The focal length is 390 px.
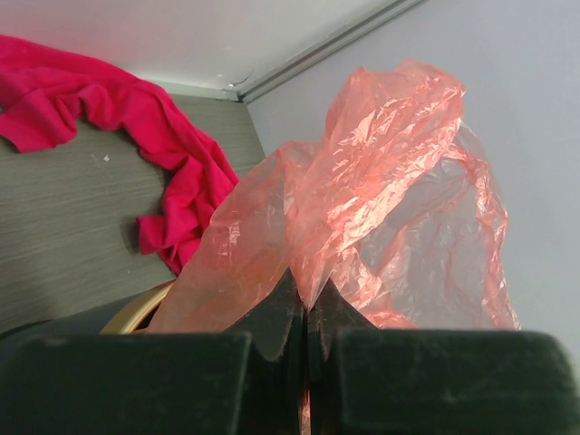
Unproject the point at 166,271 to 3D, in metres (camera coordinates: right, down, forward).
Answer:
(-0.181, 0.079, 0.585)

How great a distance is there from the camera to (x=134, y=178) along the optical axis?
1.938 feet

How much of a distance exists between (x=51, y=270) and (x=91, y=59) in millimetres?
300

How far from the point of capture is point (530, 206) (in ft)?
2.253

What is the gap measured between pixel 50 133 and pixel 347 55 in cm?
56.5

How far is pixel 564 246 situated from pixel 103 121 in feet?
2.559

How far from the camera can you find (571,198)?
2.144 ft

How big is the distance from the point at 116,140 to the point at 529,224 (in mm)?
714

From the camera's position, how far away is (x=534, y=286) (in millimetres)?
708

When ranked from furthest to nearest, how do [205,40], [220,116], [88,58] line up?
[220,116]
[205,40]
[88,58]

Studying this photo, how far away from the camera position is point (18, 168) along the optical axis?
18.41 inches

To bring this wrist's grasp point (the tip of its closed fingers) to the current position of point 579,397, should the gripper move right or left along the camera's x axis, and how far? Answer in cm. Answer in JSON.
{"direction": "right", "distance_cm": 1.7}

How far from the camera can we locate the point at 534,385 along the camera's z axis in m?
0.030

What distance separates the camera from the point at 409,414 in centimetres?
2.9

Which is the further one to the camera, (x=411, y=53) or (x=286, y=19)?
(x=411, y=53)

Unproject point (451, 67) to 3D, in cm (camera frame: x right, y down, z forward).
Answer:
(30.1, -27.8, 70.9)

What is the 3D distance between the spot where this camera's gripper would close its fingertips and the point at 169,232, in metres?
0.442

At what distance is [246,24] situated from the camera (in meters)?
0.628

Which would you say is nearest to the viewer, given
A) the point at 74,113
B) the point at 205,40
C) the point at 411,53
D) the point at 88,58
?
the point at 74,113

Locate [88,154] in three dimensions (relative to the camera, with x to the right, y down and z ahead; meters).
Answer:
(-0.272, -0.085, 0.543)

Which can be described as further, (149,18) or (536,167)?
(536,167)

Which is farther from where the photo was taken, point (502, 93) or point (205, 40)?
point (502, 93)

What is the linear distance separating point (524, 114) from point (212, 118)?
583mm

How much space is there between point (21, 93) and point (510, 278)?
2.681ft

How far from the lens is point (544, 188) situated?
0.671m

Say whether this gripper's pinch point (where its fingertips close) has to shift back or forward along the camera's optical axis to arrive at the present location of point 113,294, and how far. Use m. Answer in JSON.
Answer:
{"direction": "forward", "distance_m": 0.362}

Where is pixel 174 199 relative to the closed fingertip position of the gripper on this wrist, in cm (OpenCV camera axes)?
(-18.2, -4.6, 46.1)
